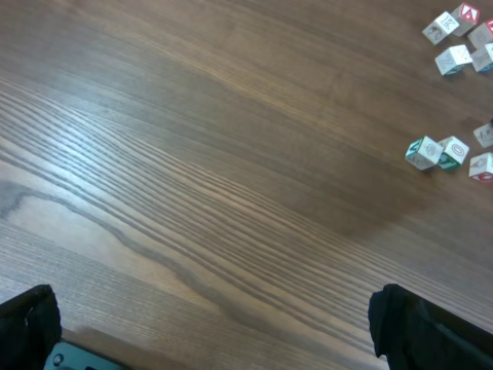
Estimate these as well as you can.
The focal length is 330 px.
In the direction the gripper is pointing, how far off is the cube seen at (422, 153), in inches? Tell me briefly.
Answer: Close to 13 in.
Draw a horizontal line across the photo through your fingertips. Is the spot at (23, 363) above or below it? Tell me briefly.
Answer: In the photo, the spot at (23, 363) is below the fingertips.
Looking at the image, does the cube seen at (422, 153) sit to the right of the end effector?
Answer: yes
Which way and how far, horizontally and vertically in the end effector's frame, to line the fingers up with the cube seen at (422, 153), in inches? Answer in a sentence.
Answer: The gripper should go 11 in right and 3 in down.
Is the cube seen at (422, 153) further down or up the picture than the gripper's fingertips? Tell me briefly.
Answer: The cube seen at (422, 153) is further up in the picture.
